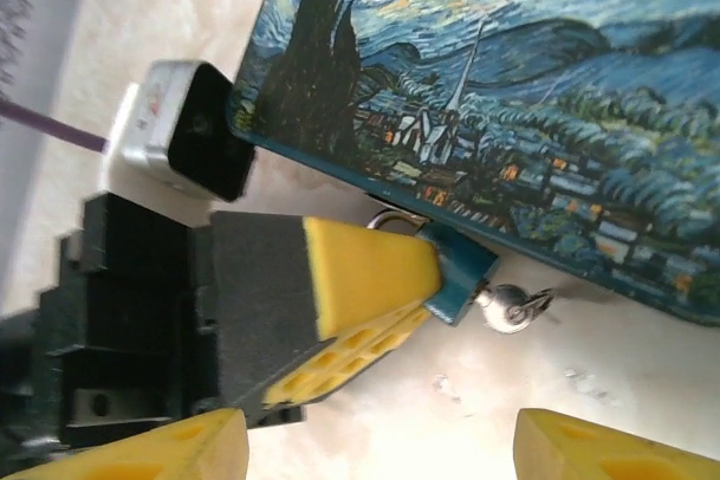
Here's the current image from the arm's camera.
Moving the painted tin located at (532, 98) toward the padlock located at (459, 285): up or down, as seen in the picture? down
Would the painted tin located at (532, 98) be described as being to the right of the gripper? Yes
Which sideways direction is toward the padlock located at (459, 285) for the gripper, left or right? right
